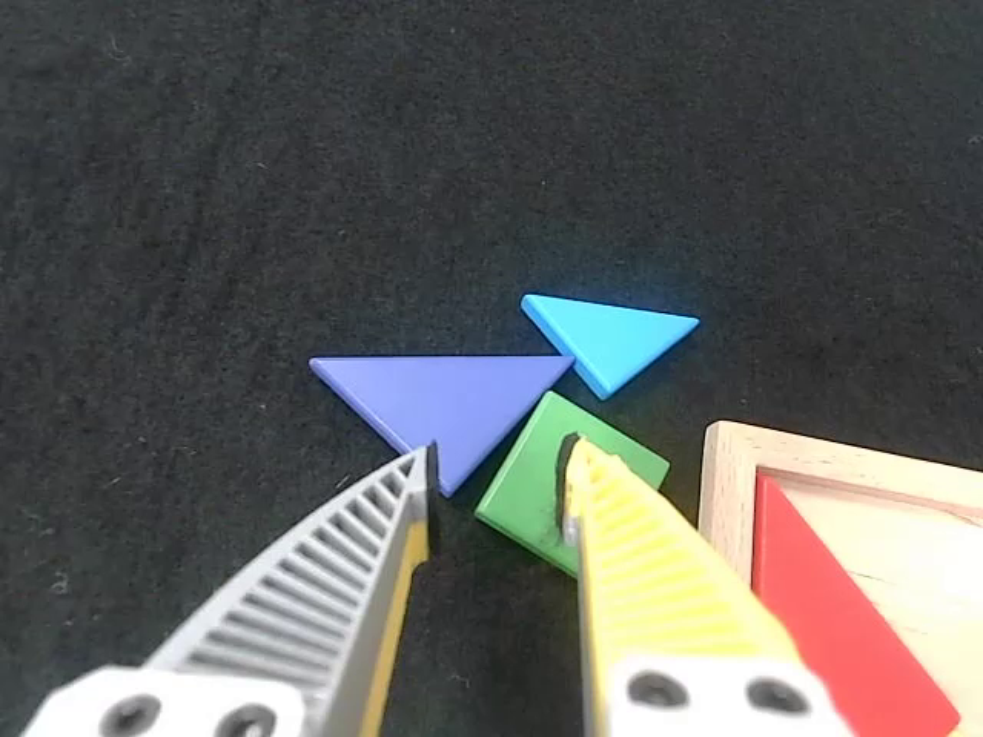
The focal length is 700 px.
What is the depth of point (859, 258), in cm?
20.5
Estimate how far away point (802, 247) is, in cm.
20.5
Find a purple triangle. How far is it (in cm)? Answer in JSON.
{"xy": [447, 396], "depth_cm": 17.0}
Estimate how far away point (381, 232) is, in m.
0.194
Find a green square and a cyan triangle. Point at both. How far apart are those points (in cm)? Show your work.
Green square: at (530, 478), depth ~ 16.4 cm
Cyan triangle: at (615, 340), depth ~ 18.2 cm
Gap across the image ~ 4.1 cm
Depth gap = 18.2 - 16.4 = 1.8 cm
Total distance = sqrt(gap across the image**2 + depth gap**2) = sqrt(4.1**2 + 1.8**2) = 4.5 cm
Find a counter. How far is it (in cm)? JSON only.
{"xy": [232, 154], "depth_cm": 19.8}
